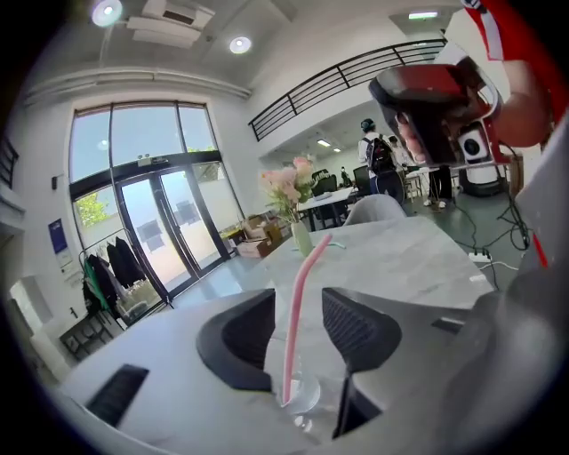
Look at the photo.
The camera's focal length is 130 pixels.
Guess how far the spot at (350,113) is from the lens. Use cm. 269.6 cm
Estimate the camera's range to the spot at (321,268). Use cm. 46.6 cm
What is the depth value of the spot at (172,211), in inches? 88.3 in
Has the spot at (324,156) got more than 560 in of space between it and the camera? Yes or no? No
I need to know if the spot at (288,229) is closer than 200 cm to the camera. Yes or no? No
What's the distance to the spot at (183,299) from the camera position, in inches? 72.7 in
